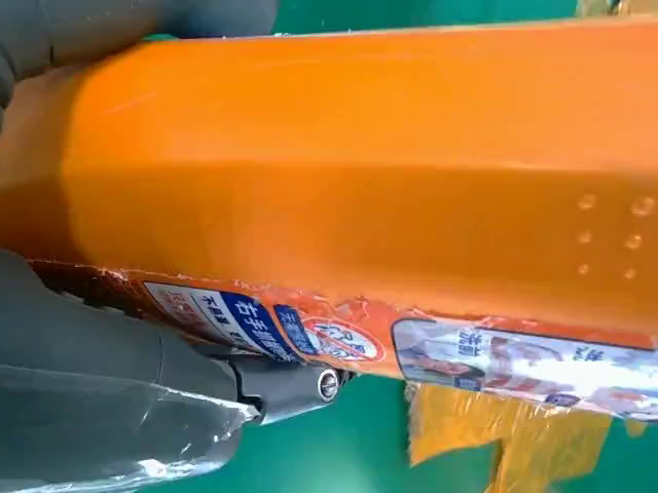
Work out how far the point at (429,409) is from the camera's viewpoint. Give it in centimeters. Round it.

44 cm

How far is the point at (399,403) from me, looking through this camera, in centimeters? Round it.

43 cm

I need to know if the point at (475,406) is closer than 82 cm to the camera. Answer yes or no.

yes

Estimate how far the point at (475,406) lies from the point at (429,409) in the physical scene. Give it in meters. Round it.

0.06 m

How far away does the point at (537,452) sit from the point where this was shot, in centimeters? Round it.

54 cm

